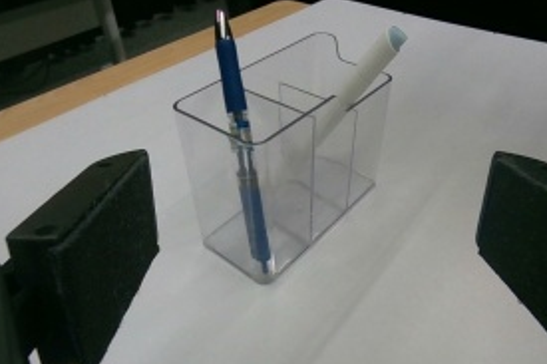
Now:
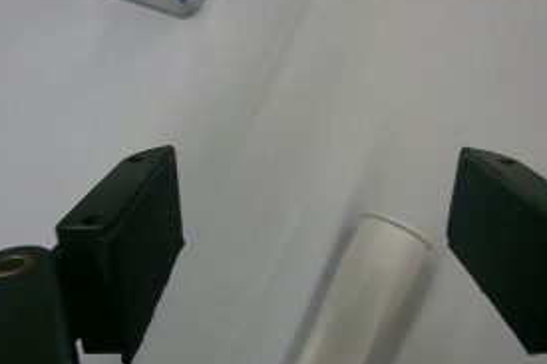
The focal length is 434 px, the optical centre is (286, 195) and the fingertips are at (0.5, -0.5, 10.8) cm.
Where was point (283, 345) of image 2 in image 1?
out of view
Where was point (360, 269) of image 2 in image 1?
out of view
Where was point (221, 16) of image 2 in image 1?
[290, 290]
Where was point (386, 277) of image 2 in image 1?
out of view
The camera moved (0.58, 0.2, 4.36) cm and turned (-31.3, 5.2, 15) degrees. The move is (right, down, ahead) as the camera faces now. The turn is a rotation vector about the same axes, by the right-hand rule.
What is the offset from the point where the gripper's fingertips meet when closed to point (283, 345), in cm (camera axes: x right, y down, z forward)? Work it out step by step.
Match in image 1: out of view, so can't triangulate
Depth by eye ≈ 15.7 cm
Right of the camera = (x - centre x) × depth / focal length = (283 - 286) × 15.7 / 434 = -0.1 cm
Down from the camera = (y - centre y) × depth / focal length = (345 - 195) × 15.7 / 434 = 5.4 cm
Offset = (right, down, depth) - fingertips = (-0.1, 5.4, 15.7) - (0.5, -0.5, 10.8) = (-0.6, 5.9, 4.9) cm
Between the fingers? no
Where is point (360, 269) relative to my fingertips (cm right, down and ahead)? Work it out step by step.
Match in image 1: out of view, so can't triangulate
Depth by eye ≈ 13.8 cm
Right of the camera = (x - centre x) × depth / focal length = (360 - 286) × 13.8 / 434 = 2.4 cm
Down from the camera = (y - centre y) × depth / focal length = (269 - 195) × 13.8 / 434 = 2.4 cm
Offset = (right, down, depth) - fingertips = (2.4, 2.4, 13.8) - (0.5, -0.5, 10.8) = (1.9, 2.9, 3.0) cm
Between the fingers? no
